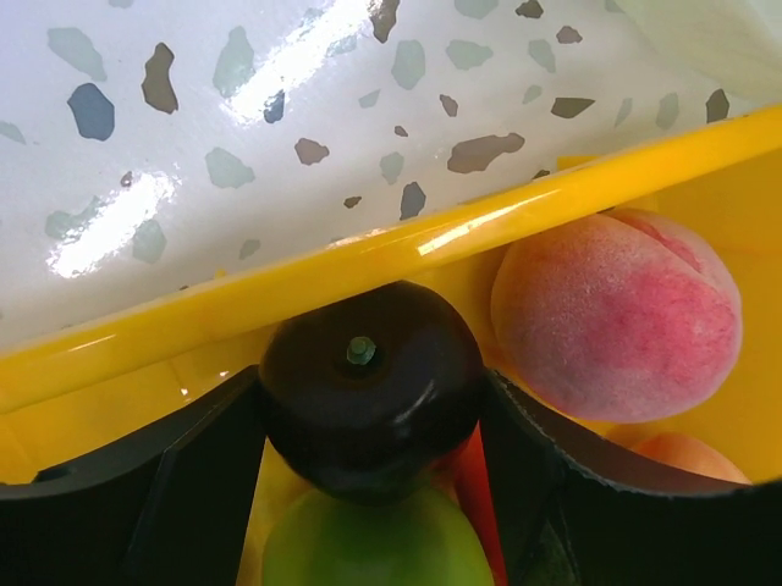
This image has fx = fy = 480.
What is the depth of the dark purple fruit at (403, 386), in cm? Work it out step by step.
Actual size ≈ 6.0 cm
Opposite edges: (267, 435), (480, 360)
Apparent size = sqrt((480 - 267)^2 + (435 - 360)^2) = 226 px
Depth = focal length * actual size / apparent size = 480 * 6.0 / 226 = 12.7 cm
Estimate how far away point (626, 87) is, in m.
0.18
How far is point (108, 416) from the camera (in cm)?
16.2
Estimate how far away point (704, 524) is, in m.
0.05
